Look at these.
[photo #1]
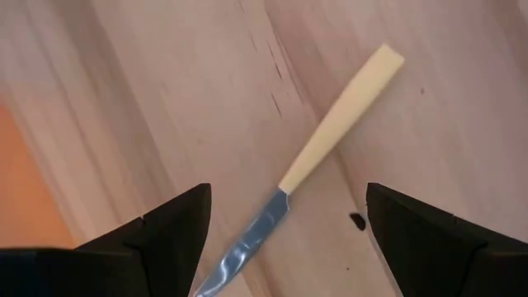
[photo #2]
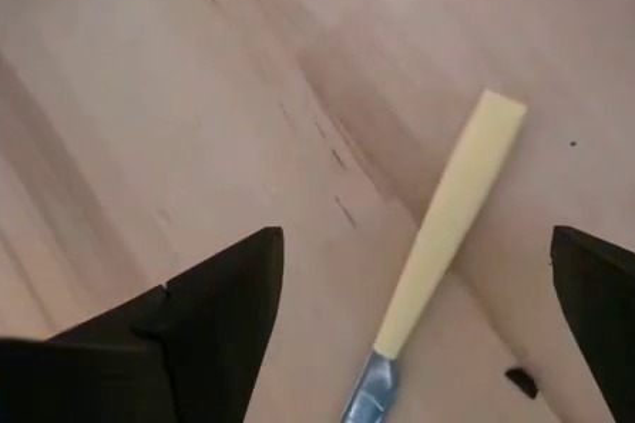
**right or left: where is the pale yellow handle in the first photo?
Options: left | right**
right

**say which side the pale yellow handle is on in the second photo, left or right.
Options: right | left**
right

